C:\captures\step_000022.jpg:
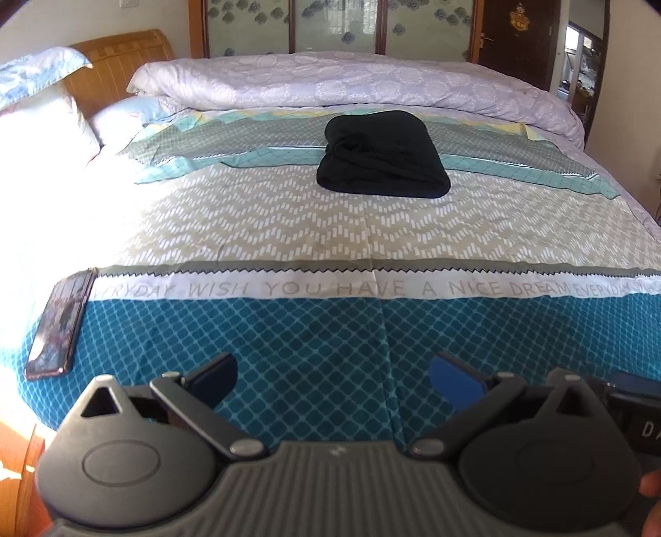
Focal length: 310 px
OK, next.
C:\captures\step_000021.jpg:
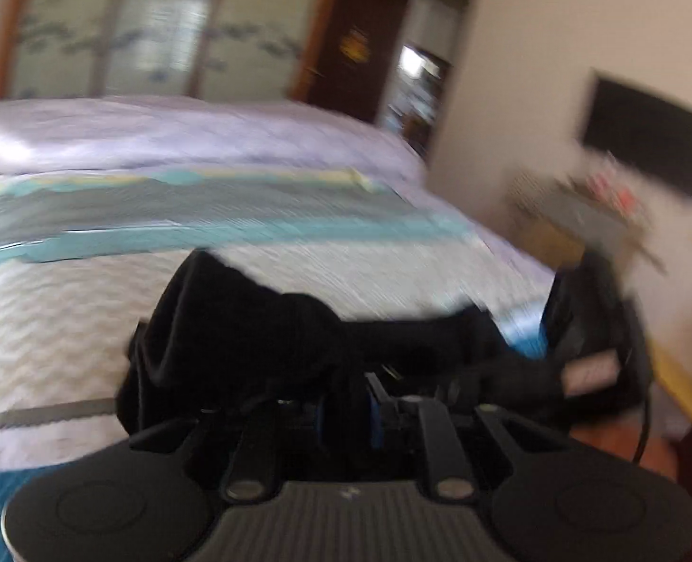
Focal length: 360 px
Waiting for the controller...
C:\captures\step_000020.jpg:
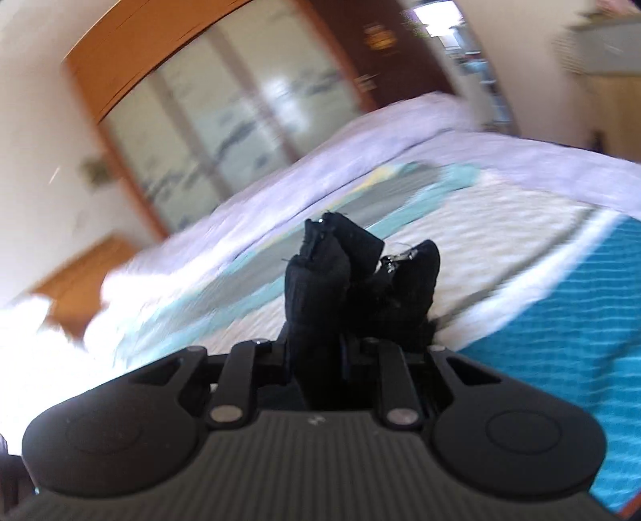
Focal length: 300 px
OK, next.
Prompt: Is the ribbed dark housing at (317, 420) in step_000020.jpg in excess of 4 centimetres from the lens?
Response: Yes.

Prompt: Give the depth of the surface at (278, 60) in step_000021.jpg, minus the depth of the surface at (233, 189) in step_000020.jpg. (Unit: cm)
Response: -44.2 centimetres.

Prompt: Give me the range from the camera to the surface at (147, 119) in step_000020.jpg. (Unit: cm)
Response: 205.6 centimetres.

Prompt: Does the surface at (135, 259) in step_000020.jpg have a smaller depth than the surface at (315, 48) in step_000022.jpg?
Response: Yes.

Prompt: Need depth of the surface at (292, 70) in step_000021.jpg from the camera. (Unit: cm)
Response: 199.8 centimetres.

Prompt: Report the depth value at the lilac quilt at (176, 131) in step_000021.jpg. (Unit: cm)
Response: 88.1 centimetres.

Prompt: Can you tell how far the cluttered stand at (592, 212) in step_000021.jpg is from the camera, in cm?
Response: 102.7 centimetres.

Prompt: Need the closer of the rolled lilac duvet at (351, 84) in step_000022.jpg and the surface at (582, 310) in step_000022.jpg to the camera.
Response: The surface at (582, 310) in step_000022.jpg.

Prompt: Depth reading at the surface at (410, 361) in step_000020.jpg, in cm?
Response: 8.3 centimetres.

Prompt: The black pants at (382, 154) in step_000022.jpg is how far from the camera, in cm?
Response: 40.4 centimetres.

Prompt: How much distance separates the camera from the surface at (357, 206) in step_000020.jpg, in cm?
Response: 77.2 centimetres.

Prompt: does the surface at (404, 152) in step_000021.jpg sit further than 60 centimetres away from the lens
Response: Yes.

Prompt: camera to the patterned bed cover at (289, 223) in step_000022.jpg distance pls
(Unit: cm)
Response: 37.5 centimetres.

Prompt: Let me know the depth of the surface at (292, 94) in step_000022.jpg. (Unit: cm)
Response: 88.0 centimetres.

